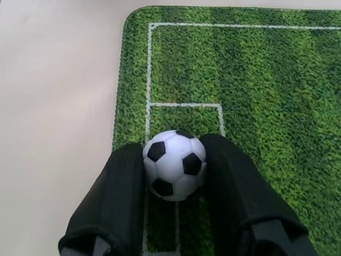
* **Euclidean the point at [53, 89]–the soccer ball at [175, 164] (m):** 0.070
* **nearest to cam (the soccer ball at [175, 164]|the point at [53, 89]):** soccer ball at [175, 164]
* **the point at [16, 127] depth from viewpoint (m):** 0.112
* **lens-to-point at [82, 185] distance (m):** 0.104
